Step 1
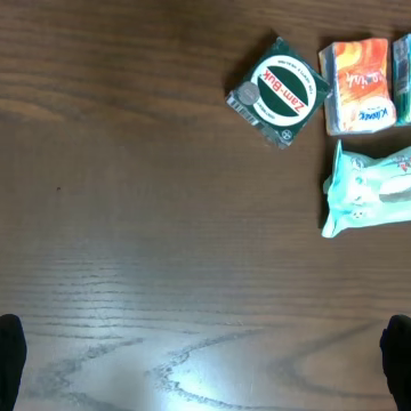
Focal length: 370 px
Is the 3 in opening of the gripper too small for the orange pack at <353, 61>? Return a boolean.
False

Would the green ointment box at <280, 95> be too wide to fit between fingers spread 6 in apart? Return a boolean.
False

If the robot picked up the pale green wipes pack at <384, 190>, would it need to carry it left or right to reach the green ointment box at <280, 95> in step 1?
Left

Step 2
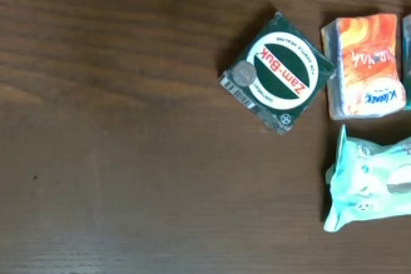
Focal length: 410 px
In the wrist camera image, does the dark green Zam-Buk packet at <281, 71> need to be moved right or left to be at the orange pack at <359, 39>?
Right

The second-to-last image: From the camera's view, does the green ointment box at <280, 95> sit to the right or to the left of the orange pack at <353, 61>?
Left

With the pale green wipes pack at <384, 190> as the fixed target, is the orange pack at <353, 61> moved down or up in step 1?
Down

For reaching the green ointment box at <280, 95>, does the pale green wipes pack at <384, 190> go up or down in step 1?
Up

